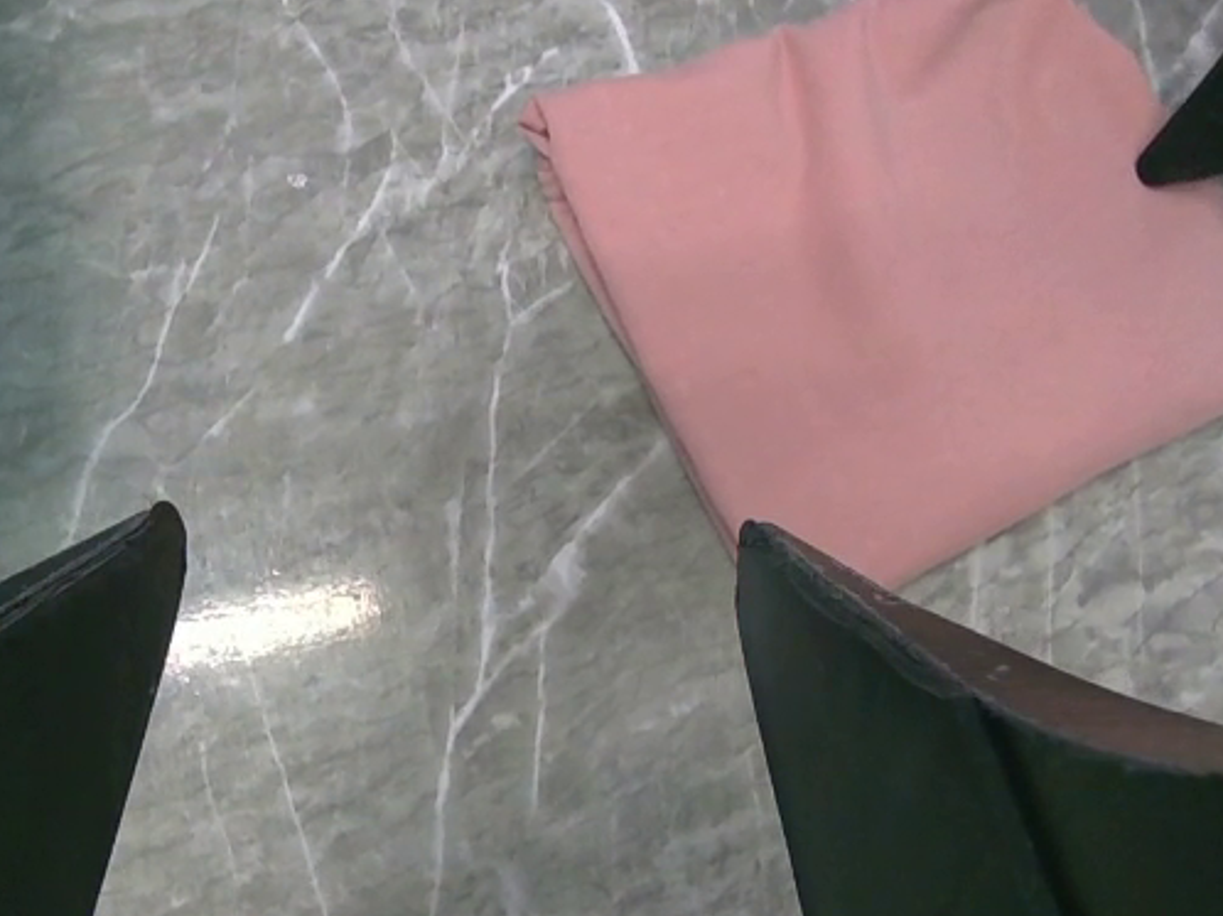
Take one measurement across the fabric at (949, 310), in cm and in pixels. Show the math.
True size ≈ 20.7 cm
Opposite edges: (801, 28), (1050, 502)
Size in the image = sqrt((1050 - 801)^2 + (502 - 28)^2) = 535 px
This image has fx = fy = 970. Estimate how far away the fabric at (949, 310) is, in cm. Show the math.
Depth = focal length * true size / size in the image = 970 * 20.7 / 535 = 37.5 cm
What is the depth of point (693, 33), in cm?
40.9
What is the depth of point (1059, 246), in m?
0.382
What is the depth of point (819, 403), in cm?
34.2
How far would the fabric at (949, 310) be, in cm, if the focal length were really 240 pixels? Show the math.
Depth = focal length * true size / size in the image = 240 * 20.7 / 535 = 9.3 cm
